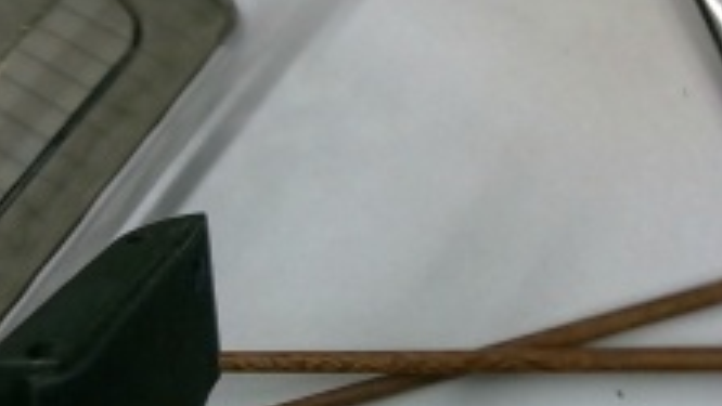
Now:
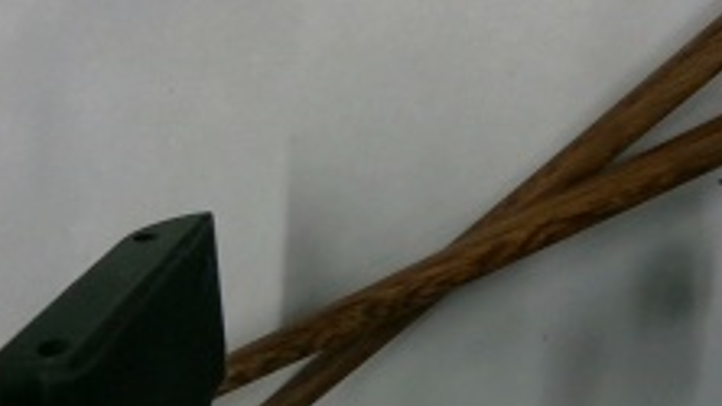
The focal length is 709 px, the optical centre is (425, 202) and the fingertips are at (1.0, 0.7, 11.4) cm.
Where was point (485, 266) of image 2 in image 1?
[470, 365]
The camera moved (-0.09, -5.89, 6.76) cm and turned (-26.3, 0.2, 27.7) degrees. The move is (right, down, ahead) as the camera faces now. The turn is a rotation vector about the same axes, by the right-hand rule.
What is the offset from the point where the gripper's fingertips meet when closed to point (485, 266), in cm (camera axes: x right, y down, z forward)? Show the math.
Same point in image 1: (470, 365)
Lens distortion: small
Corrected for the turn = (470, 365) rotated by (26.3, -0.2, -27.7) degrees = (460, 7)
Disparity in y = 7 − 266 = -259 px
Pixels from centre = 7 − 202 = -195 px
Depth = (focal length × move down − pixels from centre × move ahead) / disparity = (709 × (-5.89) − (-195) × 6.76) / (-259) = (-4176.01 − (-1318.2)) / (-259) = -2857.81 / (-259) = 11.0 cm
Right of the camera = (x − centre x) × depth / focal length = (485 − 425) × 11.0 / 709 = 0.9 cm
Down from the camera = (y − centre y) × depth / focal length = (266 − 202) × 11.0 / 709 = 1.0 cm
Offset = (right, down, depth) − fingertips = (0.9, 1.0, 11.0) − (1.0, 0.7, 11.4) = (-0.1, 0.3, -0.4) cm
If I closed now, would that point be between the fingertips? yes
